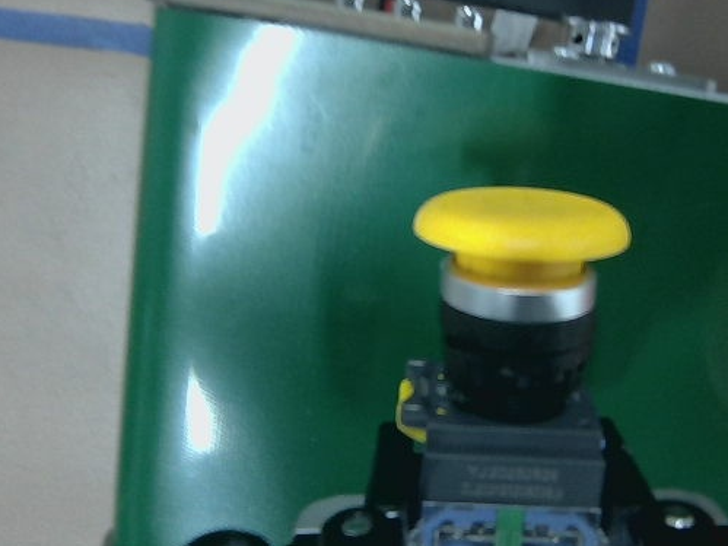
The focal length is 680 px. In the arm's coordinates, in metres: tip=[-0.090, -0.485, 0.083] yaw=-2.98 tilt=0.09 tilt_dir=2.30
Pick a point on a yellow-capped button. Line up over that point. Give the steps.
Yellow-capped button: pixel (521, 228)
Going straight down, the gripper lands at: (494, 460)
Error right in the image ≈ 0.002 m
Error up in the image ≈ 0.061 m
Image right, in the arm's axes = (cos(yaw), sin(yaw)) = (cos(-2.98), sin(-2.98)) = (-0.987, -0.161)
Image up, in the arm's axes = (-sin(yaw), cos(yaw)) = (0.161, -0.987)
Move = error right × image right + error up × image up = 0.002 × (-0.987, -0.161) + 0.061 × (0.161, -0.987) = (0.008, -0.061) m
Goal = tip + move = (-0.090, -0.485) + (0.008, -0.061) = (-0.082, -0.546) m
Length of the move = √(0.008² + (-0.061)²) = 0.062 m
Lined up before moving (within 0.02 m)? 0.062 ≥ 0.02, so no
